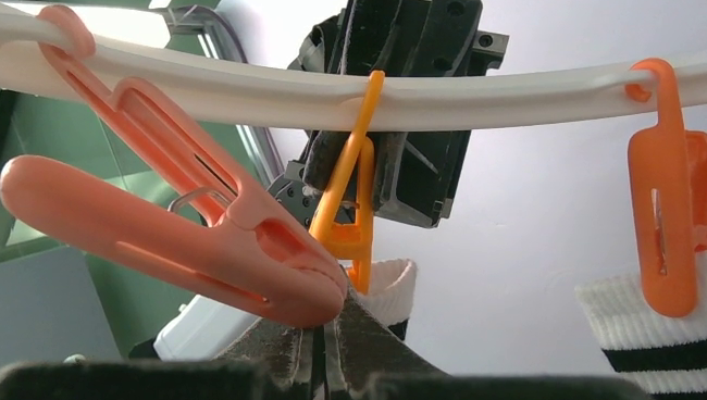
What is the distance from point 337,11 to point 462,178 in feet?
0.940

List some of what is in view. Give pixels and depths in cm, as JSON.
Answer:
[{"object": "orange clip", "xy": [670, 228], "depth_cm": 14.6}, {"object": "pink clip", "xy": [177, 228], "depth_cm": 7.5}]

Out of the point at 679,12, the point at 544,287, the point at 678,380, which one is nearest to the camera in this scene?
the point at 678,380

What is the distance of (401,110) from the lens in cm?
14.2

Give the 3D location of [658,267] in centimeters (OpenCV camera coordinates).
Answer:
(9.4, 2.1, 15.0)

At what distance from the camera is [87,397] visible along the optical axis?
0.031 meters

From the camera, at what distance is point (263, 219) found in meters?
0.085

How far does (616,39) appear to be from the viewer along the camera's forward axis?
44.1cm

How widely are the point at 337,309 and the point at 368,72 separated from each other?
108mm

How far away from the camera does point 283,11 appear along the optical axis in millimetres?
715

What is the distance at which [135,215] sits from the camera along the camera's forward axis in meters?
0.072

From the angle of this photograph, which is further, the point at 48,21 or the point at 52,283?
the point at 52,283

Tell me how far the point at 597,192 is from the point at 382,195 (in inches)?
15.76

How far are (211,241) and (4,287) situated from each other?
2.146 m

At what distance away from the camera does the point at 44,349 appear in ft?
5.495

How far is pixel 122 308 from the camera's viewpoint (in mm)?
1871

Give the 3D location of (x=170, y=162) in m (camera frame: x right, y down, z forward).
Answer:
(-0.035, -0.007, 0.087)

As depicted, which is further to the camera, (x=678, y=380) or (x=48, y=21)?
(x=678, y=380)
